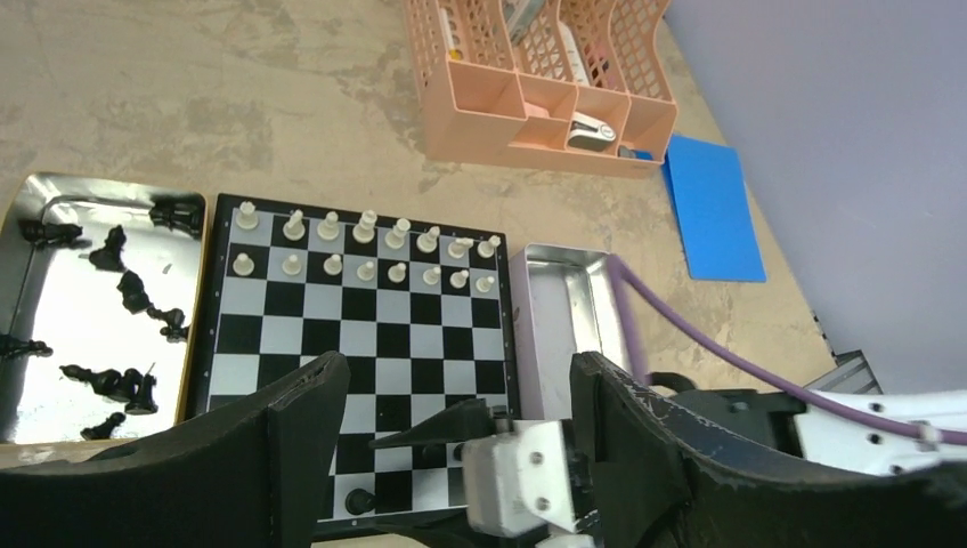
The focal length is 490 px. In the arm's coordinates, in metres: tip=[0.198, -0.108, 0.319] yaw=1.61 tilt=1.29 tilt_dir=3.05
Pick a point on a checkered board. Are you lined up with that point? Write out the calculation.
Checkered board: pixel (421, 336)
Going straight down, the gripper lands at: (325, 449)
Offset right in the image ≈ 0.070 m
Offset up in the image ≈ 0.103 m
Image right, in the arm's axes = (cos(yaw), sin(yaw)) = (cos(1.61), sin(1.61)) = (-0.039, 0.999)
Image up, in the arm's axes = (-sin(yaw), cos(yaw)) = (-0.999, -0.039)
Move = offset right × image right + offset up × image up = 0.070 × (-0.039, 0.999) + 0.103 × (-0.999, -0.039) = (-0.106, 0.066) m
Target = tip + move = (0.198, -0.108) + (-0.106, 0.066) = (0.092, -0.042) m
Distance to move = √((-0.106)² + 0.066²) = 0.125 m
Lined up (within 0.02 m)? 0.125 ≥ 0.02, so no
